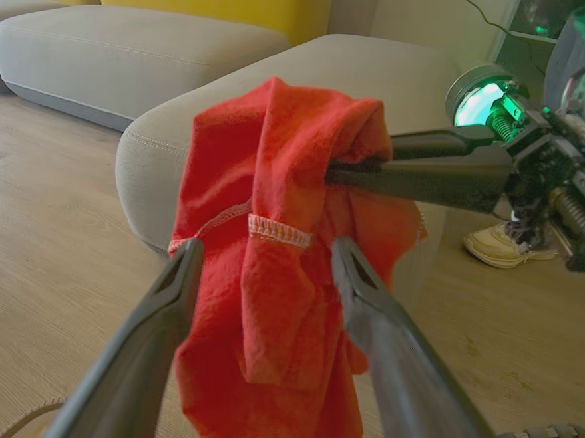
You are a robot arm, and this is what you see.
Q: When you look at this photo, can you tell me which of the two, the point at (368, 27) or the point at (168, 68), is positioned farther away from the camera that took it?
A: The point at (368, 27).
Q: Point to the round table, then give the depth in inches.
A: Not in the image.
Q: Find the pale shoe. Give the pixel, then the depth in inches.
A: (496, 246), 32.9 in
